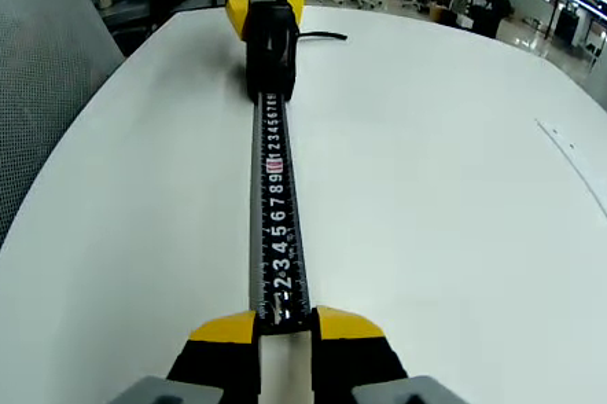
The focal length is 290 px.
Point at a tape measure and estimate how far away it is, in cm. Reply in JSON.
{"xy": [279, 287], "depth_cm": 12.8}
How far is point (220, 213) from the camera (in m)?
0.175
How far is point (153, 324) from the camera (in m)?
0.122
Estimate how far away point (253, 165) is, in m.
0.200
